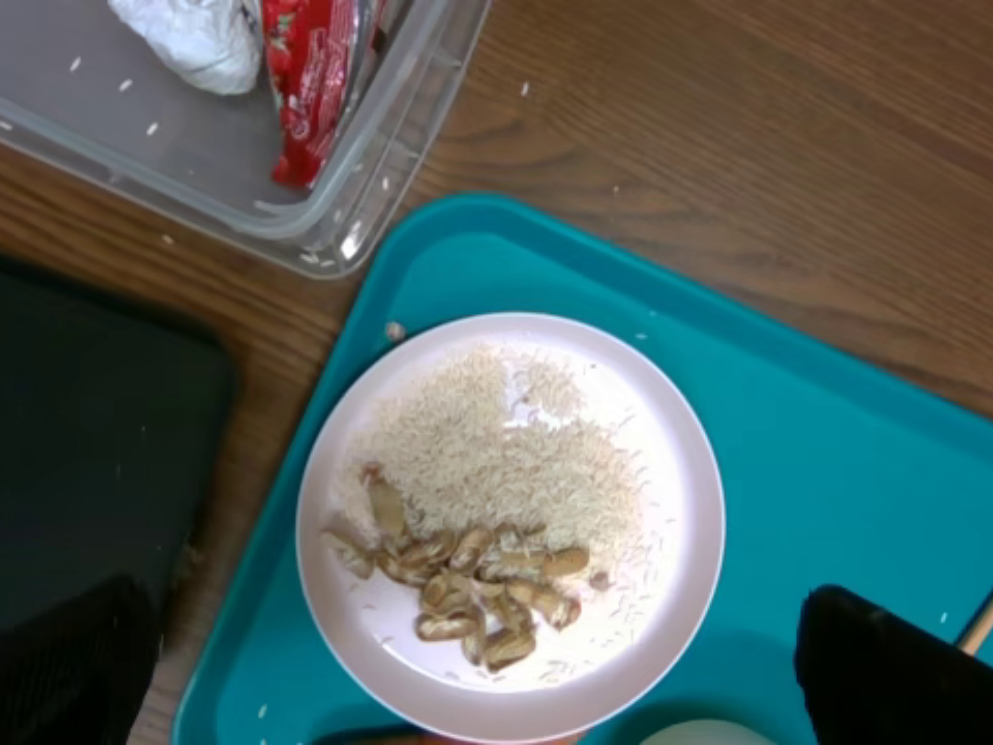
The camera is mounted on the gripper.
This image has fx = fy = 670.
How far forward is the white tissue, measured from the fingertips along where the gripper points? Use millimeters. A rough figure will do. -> 214
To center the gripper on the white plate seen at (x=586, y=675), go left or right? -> right
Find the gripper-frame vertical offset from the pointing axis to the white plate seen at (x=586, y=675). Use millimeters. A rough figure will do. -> down by 185
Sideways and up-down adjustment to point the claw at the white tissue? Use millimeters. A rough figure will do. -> left by 106; up by 77
